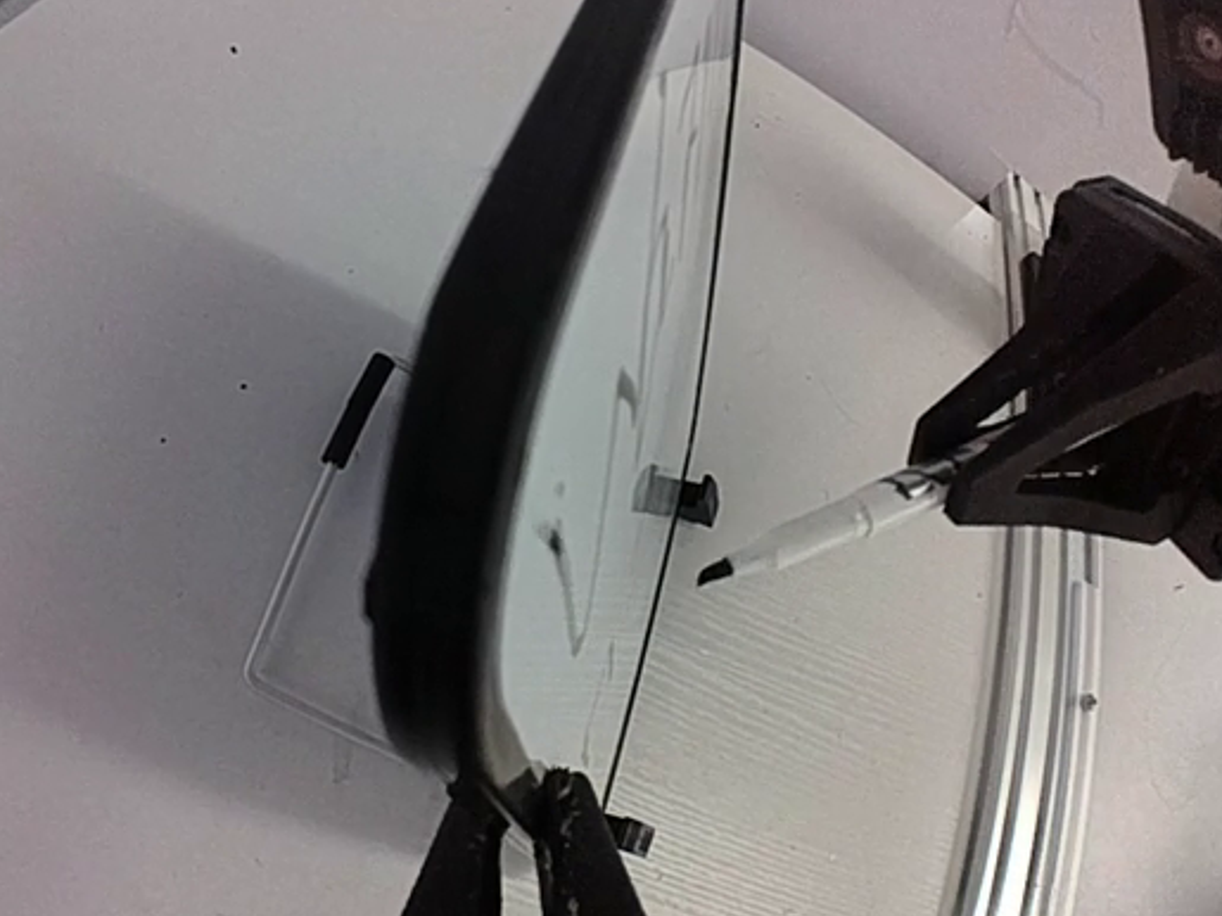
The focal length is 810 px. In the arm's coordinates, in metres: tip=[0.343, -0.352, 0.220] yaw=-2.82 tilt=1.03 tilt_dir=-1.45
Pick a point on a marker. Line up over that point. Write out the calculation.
Marker: pixel (895, 499)
Where the gripper would land: (348, 818)
Offset right in the image: about 0.075 m
Offset up in the image: about 0.054 m
Image right, in the arm's axes = (cos(yaw), sin(yaw)) = (cos(-2.82), sin(-2.82)) = (-0.949, -0.316)
Image up, in the arm's axes = (-sin(yaw), cos(yaw)) = (0.316, -0.949)
Move = offset right * image right + offset up * image up = 0.075 * (-0.949, -0.316) + 0.054 * (0.316, -0.949) = (-0.054, -0.075) m
Goal = tip + move = (0.343, -0.352) + (-0.054, -0.075) = (0.289, -0.427) m
Distance to move = sqrt((-0.054)^2 + (-0.075)^2) = 0.092 m
Already lined up (within 0.02 m)? 0.092 >= 0.02, so no
